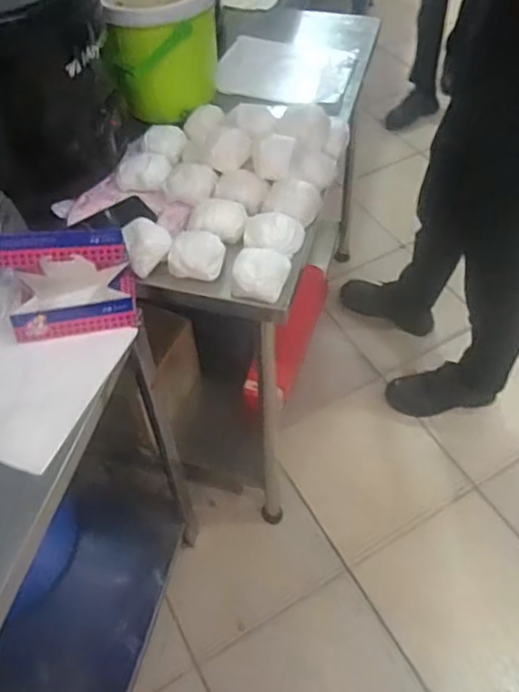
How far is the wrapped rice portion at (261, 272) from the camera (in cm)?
99.6
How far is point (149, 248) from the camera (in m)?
1.002
